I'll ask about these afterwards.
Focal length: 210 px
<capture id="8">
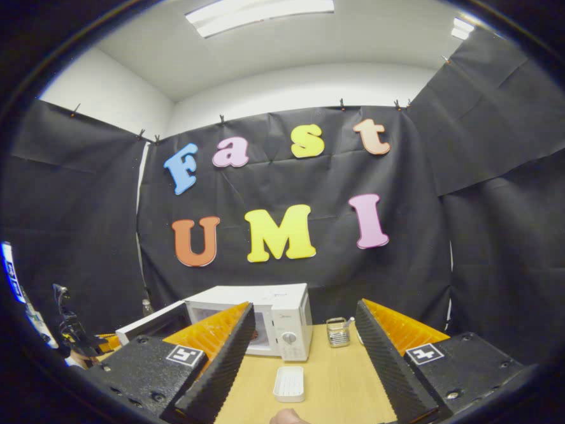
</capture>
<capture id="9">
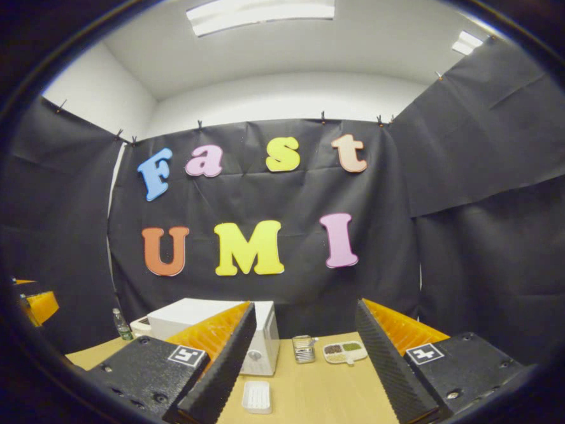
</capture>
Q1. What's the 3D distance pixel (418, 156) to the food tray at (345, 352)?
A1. 111.3 cm

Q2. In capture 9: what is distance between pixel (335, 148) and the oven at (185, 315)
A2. 119.8 cm

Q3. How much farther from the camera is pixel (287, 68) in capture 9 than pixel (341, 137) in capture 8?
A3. 71.4 cm

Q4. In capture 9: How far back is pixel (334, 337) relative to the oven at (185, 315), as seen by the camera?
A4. 15.4 cm

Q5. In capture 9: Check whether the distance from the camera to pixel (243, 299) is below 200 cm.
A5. yes

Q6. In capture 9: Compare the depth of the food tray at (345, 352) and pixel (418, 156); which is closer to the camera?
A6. the food tray at (345, 352)

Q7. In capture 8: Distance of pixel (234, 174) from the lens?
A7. 114.4 cm

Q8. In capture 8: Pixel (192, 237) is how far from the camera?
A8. 108.2 cm

